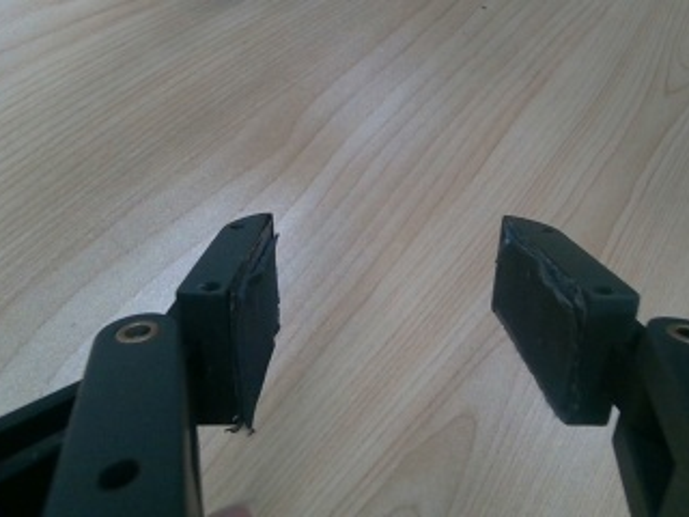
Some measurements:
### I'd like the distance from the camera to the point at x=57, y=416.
7.1 centimetres

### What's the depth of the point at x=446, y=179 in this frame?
20.2 centimetres

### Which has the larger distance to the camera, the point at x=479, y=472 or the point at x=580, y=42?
the point at x=580, y=42

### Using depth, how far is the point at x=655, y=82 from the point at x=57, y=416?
31.2 centimetres

